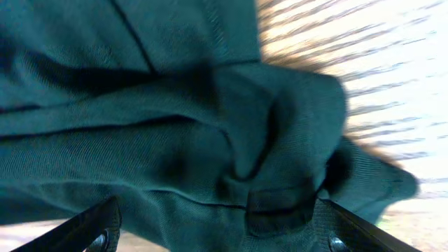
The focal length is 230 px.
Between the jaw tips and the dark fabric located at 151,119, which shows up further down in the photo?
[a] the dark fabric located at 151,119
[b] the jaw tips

b

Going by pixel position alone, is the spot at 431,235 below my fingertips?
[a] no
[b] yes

b

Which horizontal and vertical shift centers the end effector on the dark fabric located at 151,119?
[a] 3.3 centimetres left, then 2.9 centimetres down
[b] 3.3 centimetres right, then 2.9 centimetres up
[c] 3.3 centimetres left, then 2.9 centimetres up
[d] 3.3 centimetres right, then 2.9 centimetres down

c

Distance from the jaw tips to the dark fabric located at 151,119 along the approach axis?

2.8 centimetres

